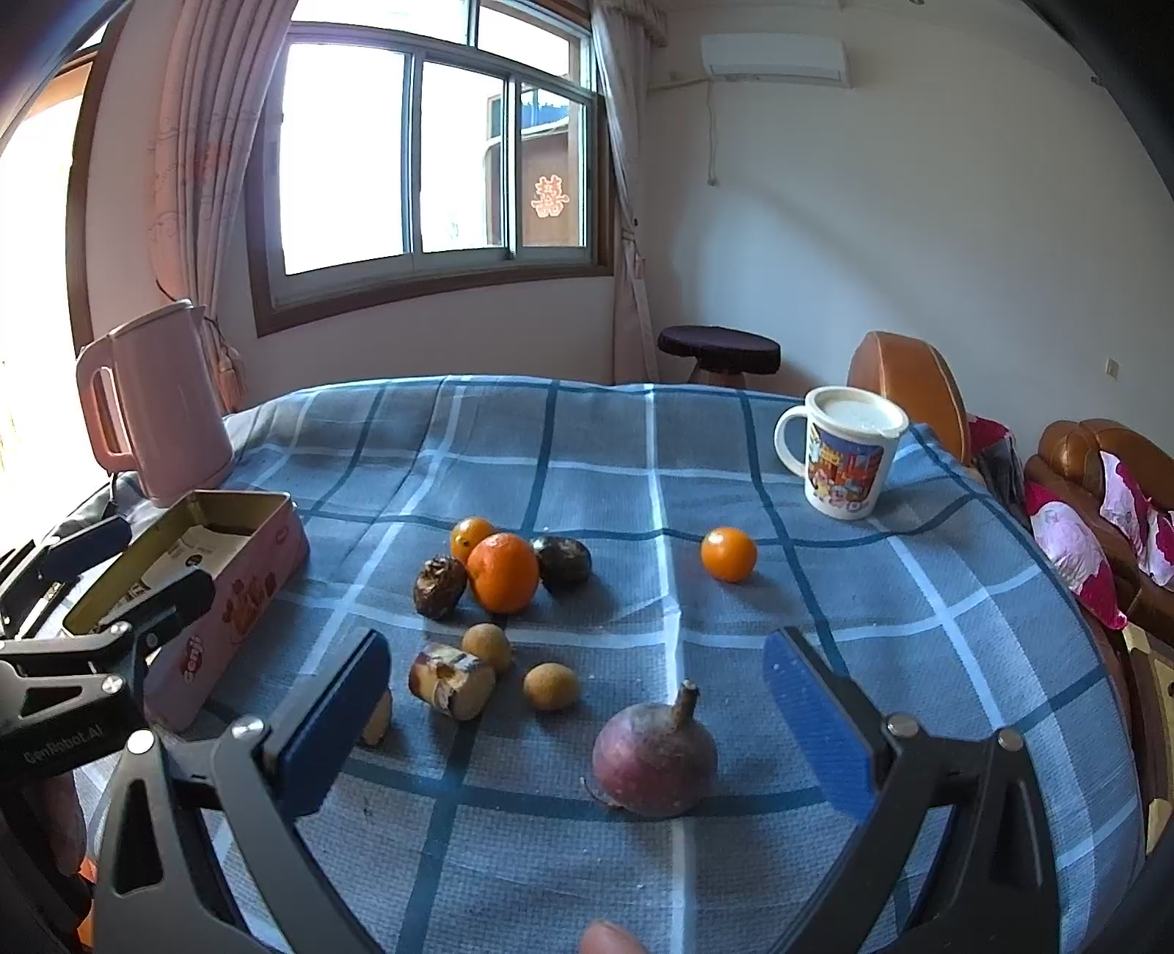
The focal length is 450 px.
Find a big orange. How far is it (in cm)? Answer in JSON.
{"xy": [503, 564], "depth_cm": 25.5}
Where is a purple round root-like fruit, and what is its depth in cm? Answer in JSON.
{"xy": [654, 759], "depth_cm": 14.5}
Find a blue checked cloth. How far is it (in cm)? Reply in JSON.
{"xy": [462, 839], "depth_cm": 14.7}
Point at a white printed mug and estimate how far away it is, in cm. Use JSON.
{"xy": [853, 428], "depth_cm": 30.4}
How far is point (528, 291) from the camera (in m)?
1.814
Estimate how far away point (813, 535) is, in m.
0.338
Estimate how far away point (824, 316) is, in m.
1.995
